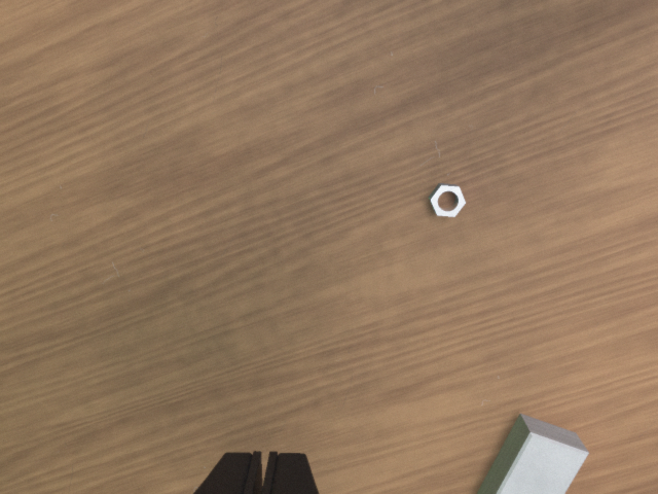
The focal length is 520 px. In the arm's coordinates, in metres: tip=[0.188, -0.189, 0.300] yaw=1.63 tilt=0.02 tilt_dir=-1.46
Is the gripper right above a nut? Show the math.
Nut: pixel (451, 209)
Spot straight below the gripper: (323, 228)
Offset right in the picture ≈ 0.069 m
Offset up in the picture ≈ 0.012 m
Picture right, in the arm's axes = (cos(yaw), sin(yaw)) = (cos(1.63), sin(1.63)) = (-0.059, 0.998)
Picture up, in the arm's axes = (-sin(yaw), cos(yaw)) = (-0.998, -0.059)
Move = offset right * picture right + offset up * picture up = 0.069 * (-0.059, 0.998) + 0.012 * (-0.998, -0.059) = (-0.016, 0.068) m
Target = tip + move = (0.188, -0.189) + (-0.016, 0.068) = (0.172, -0.121) m
Length of the move = sqrt((-0.016)^2 + 0.068^2) = 0.070 m
Lined up (within 0.02 m)? 0.070 >= 0.02, so no
